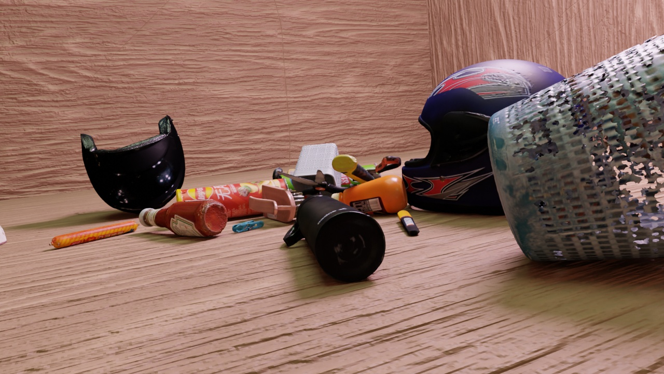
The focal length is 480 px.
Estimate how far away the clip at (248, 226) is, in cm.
79.8
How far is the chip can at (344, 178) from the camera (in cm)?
111.7
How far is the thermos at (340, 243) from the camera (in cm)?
56.2
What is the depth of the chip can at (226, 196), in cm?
94.7
